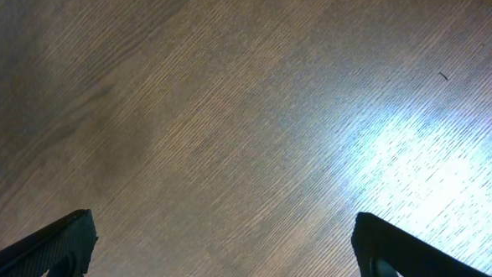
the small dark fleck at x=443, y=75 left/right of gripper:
Right.
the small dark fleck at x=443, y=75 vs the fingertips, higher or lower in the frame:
Higher.
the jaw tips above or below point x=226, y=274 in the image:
Above.
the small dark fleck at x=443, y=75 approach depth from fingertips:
17 centimetres.
